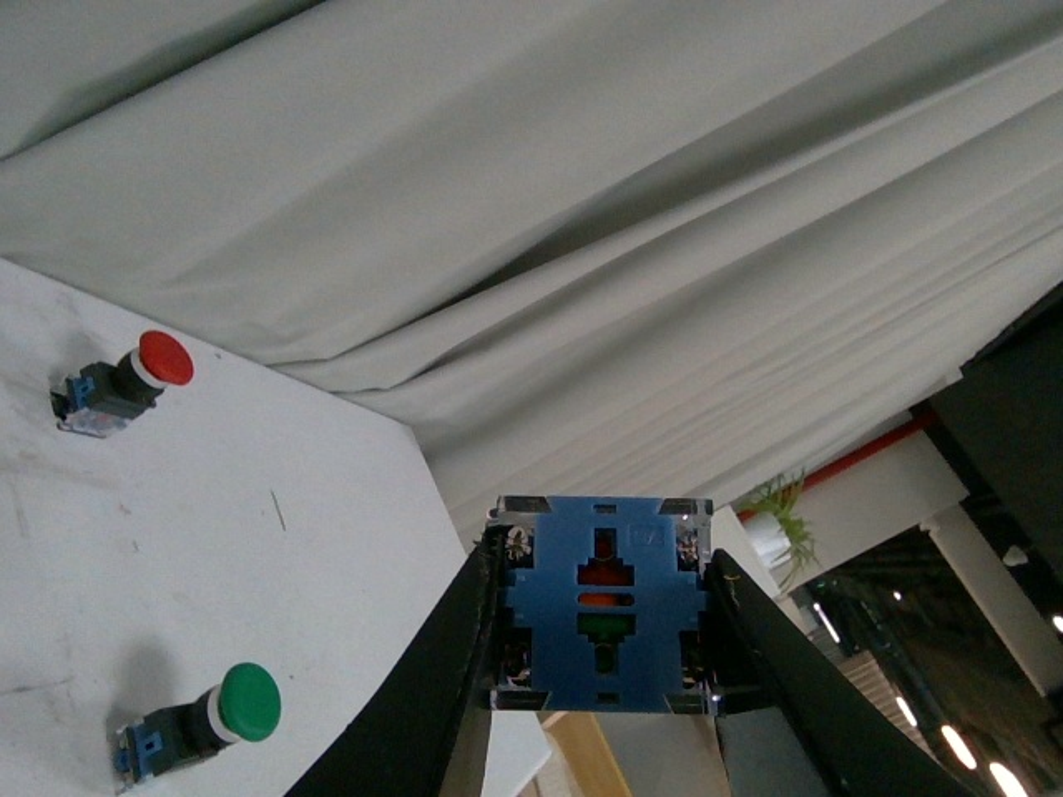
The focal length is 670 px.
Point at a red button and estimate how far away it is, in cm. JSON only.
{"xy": [163, 356], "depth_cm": 40.1}
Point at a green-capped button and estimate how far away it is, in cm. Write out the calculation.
Pixel: (249, 701)
Endpoints: (249, 663), (249, 739)
Apparent span = 739 - 663 = 76 px
Actual span: about 3.6 cm
Distance from the camera = focal length * actual span / apparent span = 670 * 3.6 / 76 = 31.7 cm
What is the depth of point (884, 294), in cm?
108.9
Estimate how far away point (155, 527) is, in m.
0.426
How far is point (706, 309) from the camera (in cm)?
90.2
